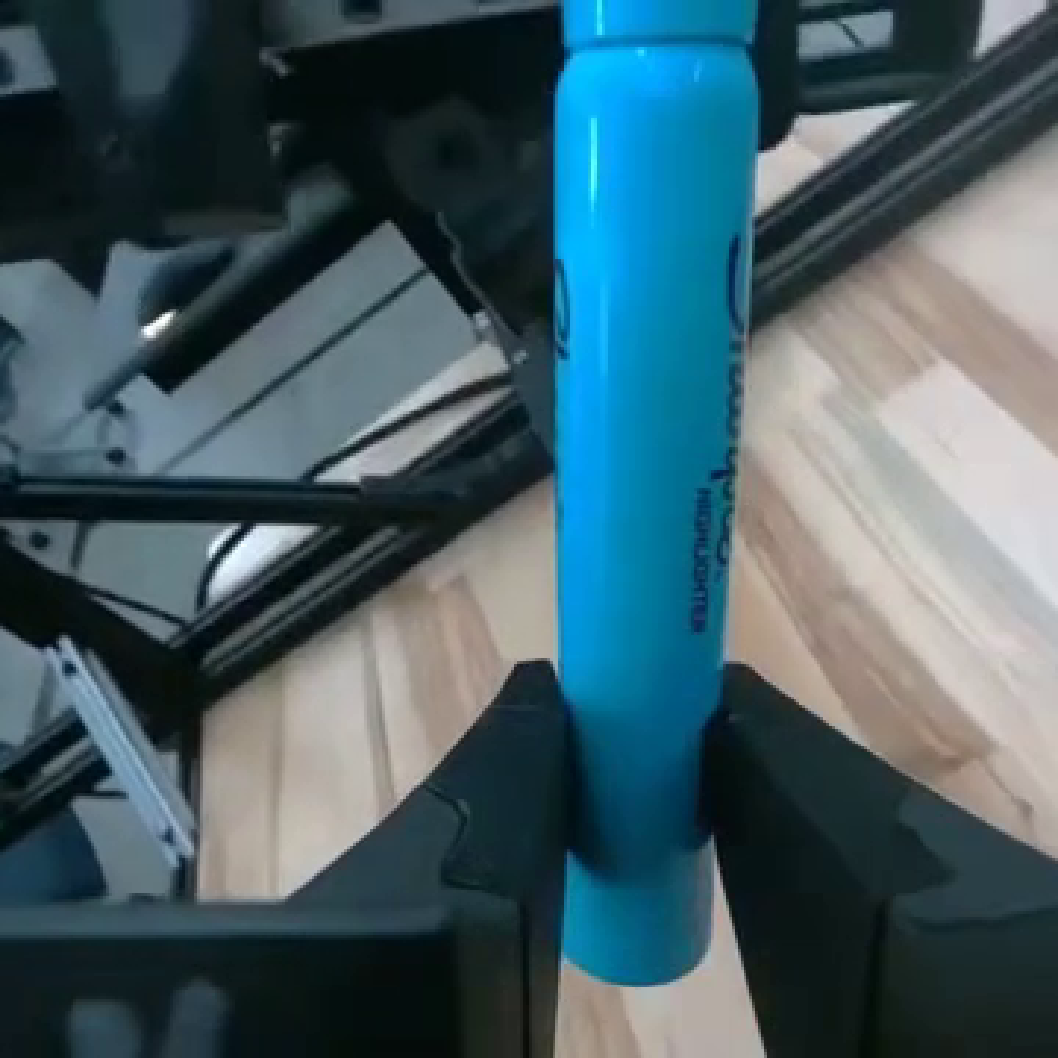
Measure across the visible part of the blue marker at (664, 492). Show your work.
True span ≈ 1.5 cm
Edges: (559, 492), (733, 492)
Span in pixels = 733 - 559 = 174 px
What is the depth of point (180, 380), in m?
0.97
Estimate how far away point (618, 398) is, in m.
0.08
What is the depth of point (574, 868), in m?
0.10
